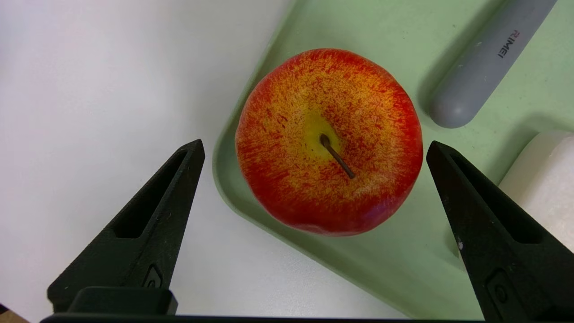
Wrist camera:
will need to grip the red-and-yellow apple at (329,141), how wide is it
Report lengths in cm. Approximately 6.8cm.
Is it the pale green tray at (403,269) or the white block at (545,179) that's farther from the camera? The pale green tray, it's more distant.
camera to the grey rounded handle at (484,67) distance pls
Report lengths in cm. It's about 13.9cm away.
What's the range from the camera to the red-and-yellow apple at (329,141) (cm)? Somewhere near 11.3cm.
